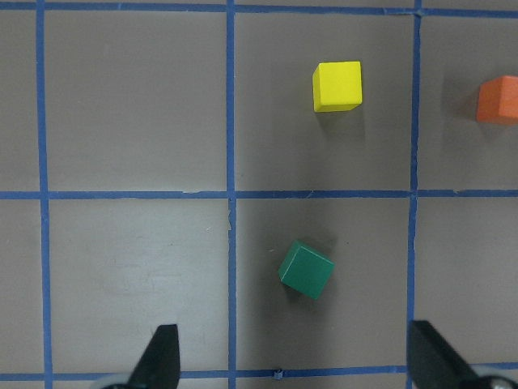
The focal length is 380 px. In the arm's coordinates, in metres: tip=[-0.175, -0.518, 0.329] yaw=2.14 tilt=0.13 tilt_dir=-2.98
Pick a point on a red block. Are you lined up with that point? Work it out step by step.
Red block: at (497, 109)
Where the gripper would land: (260, 240)
Gap right in the image ≈ 0.290 m
Gap up in the image ≈ 0.159 m
Image right, in the arm's axes = (cos(yaw), sin(yaw)) = (cos(2.14), sin(2.14)) = (-0.539, 0.842)
Image up, in the arm's axes = (-sin(yaw), cos(yaw)) = (-0.842, -0.539)
Move = gap right × image right + gap up × image up = 0.290 × (-0.539, 0.842) + 0.159 × (-0.842, -0.539) = (-0.290, 0.158) m
Target = tip + move = (-0.175, -0.518) + (-0.290, 0.158) = (-0.465, -0.360) m
Distance to move = √((-0.290)² + 0.158²) = 0.330 m
Lined up (within 0.02 m)? 0.330 ≥ 0.02, so no
